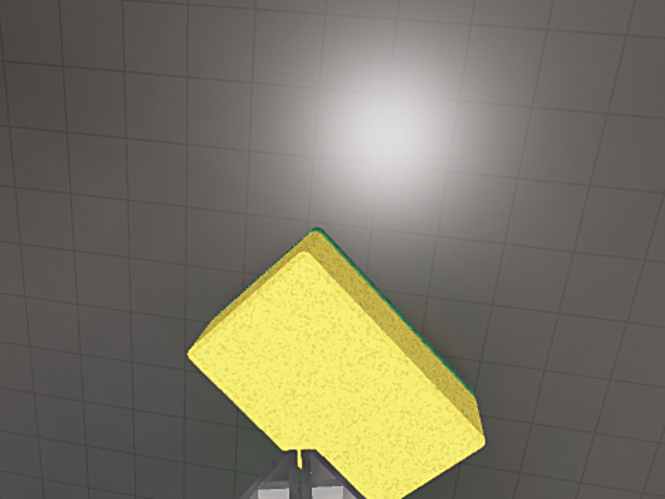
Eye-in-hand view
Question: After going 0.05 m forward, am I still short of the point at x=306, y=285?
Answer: yes

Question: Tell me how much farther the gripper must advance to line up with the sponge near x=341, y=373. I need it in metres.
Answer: 0.064

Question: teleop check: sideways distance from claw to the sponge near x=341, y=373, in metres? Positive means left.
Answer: -0.017

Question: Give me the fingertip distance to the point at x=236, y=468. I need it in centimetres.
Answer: 14.7

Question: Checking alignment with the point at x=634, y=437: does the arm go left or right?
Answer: right

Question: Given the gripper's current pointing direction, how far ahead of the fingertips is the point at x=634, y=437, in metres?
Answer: 0.071

